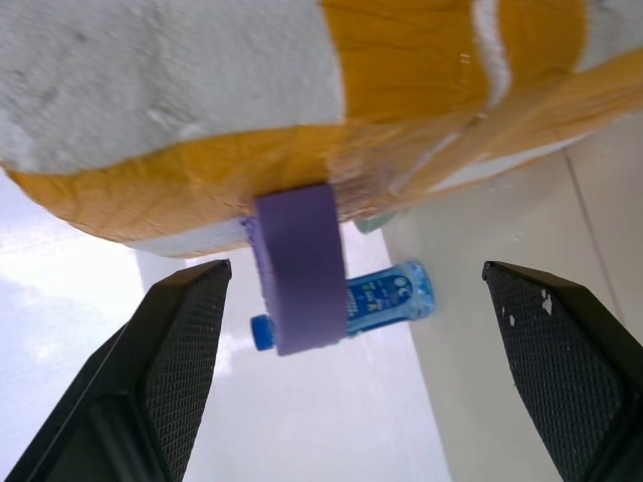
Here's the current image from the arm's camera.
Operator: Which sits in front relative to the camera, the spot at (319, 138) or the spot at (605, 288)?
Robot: The spot at (319, 138)
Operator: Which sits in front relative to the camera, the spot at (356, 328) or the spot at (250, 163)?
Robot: The spot at (250, 163)
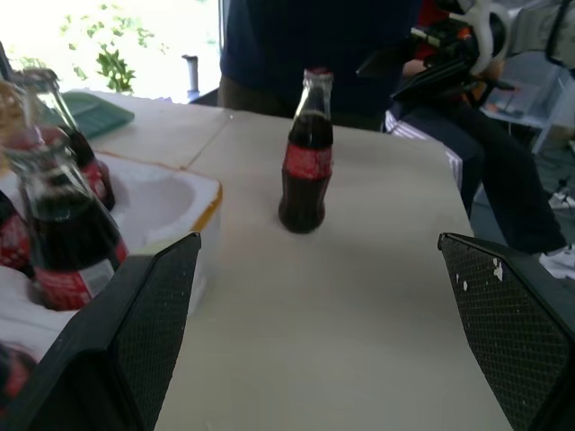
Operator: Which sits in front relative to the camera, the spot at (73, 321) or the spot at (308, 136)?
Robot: The spot at (73, 321)
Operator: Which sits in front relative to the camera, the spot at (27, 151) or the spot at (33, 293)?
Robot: The spot at (27, 151)
